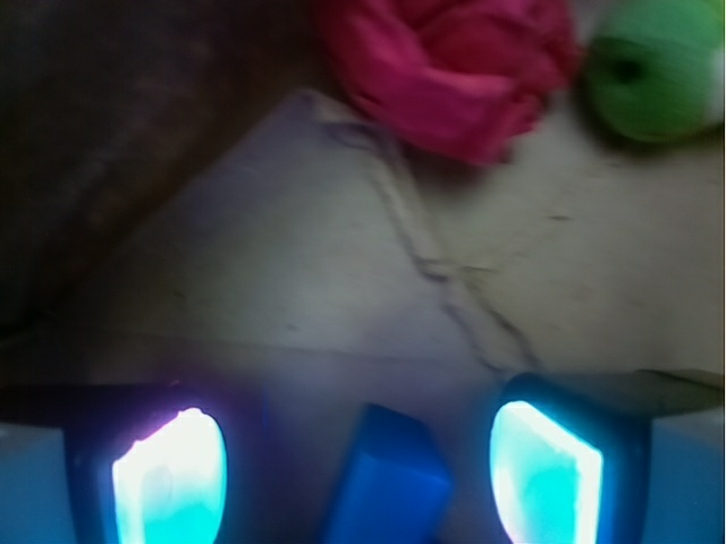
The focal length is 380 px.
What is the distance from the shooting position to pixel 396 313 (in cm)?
10.4

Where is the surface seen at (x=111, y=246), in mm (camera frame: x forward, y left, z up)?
(108, 69, 9)

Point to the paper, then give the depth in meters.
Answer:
(340,262), 0.104 meters

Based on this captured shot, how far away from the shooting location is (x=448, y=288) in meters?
0.103

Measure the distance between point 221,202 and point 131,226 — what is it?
0.028 metres

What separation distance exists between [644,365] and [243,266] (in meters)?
0.118

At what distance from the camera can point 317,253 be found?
10.5cm

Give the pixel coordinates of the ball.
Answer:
(658, 67)

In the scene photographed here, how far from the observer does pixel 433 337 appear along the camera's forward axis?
0.339 ft

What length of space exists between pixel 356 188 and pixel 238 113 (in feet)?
0.125

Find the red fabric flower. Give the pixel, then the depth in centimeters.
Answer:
[454, 67], 7.9 centimeters

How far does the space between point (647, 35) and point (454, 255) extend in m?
0.067

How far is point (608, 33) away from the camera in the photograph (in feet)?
0.260

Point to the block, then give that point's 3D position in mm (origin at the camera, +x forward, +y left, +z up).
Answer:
(387,482), at (75, -9, -42)

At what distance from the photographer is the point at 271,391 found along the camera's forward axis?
107 mm

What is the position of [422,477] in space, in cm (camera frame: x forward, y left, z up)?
(7.5, -1.6, -4.1)

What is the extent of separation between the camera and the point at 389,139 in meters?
0.102

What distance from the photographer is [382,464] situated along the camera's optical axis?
75 mm
